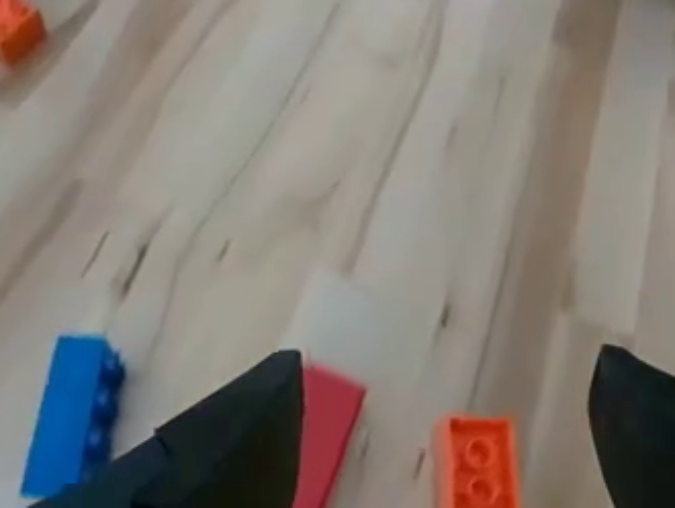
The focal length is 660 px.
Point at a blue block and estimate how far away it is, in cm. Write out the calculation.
Location: (86, 373)
Endpoints: (39, 410), (110, 428)
Size in the image = √((110 − 39)² + (428 − 410)²) = 73 px
Physical size ≈ 2.9 cm
Distance from the camera = focal length × physical size ÷ size in the image = 660 × 2.9 ÷ 73 = 26.2 cm
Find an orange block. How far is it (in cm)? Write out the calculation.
Location: (479, 480)
Endpoints: (439, 497), (519, 491)
Size in the image = √((519 − 439)² + (497 − 491)²) = 80 px
Physical size ≈ 3.6 cm
Distance from the camera = focal length × physical size ÷ size in the image = 660 × 3.6 ÷ 80 = 29.7 cm
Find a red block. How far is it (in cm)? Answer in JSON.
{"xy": [332, 394], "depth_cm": 28.7}
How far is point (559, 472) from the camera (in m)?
0.322
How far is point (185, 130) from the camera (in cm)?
36.6
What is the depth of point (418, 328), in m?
0.341
